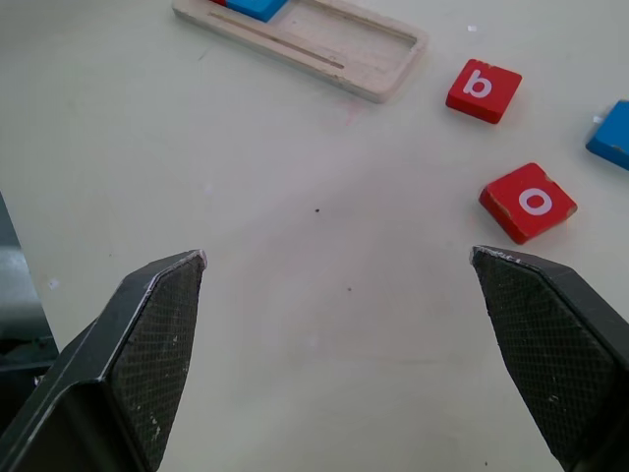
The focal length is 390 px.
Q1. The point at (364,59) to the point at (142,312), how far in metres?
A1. Somewhere around 0.215 m.

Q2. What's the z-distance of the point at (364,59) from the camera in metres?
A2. I'd say 0.235 m.

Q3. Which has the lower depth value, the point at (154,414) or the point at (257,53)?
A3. It looks like the point at (154,414) is nearer.

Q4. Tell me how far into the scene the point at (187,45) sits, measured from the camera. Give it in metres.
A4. The point at (187,45) sits about 0.260 m away.

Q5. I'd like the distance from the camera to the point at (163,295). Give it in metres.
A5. The point at (163,295) sits about 0.075 m away.

